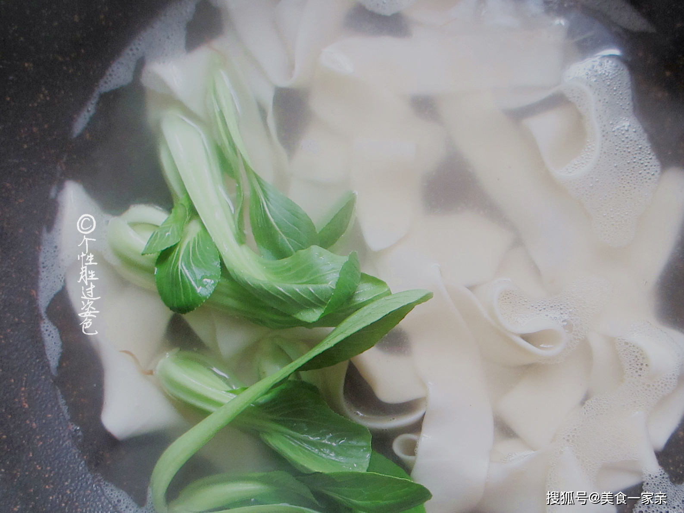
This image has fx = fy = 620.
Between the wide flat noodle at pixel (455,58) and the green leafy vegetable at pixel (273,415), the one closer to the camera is the green leafy vegetable.
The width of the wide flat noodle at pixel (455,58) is 2.9 centimetres.
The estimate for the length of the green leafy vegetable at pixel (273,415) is 9.2 centimetres.
